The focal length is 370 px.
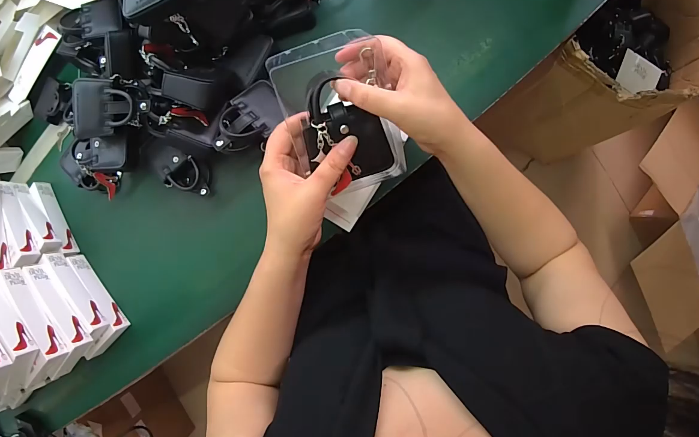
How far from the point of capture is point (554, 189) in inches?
44.24

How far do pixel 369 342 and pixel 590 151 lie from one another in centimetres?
119.9

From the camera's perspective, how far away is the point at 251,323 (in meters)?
0.353

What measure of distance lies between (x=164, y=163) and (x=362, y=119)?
10.54 inches

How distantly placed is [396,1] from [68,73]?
0.560 m

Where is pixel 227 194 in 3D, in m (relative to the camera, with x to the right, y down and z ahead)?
(-0.158, -0.030, 0.462)

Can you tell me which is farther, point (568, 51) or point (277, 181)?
point (568, 51)

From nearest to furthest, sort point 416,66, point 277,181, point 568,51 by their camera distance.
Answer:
point 416,66 → point 277,181 → point 568,51

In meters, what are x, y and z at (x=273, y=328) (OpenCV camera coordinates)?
(-0.073, 0.111, 0.352)

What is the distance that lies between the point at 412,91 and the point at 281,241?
0.556 feet

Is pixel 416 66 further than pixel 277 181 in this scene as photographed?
No

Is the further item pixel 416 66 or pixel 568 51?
pixel 568 51

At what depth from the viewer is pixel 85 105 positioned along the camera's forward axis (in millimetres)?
341

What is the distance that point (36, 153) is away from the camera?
0.470 meters

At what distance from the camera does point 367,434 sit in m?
0.214

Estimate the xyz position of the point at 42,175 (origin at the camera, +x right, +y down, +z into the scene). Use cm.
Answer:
(-52.4, -6.5, 47.1)

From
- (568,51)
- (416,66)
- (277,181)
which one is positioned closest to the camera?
(416,66)

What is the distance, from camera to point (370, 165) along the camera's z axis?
332 millimetres

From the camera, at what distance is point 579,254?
327 mm

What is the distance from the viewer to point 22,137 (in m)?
0.476

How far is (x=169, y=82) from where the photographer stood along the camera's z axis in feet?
1.135

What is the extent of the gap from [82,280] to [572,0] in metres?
0.853

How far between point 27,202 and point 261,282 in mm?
419
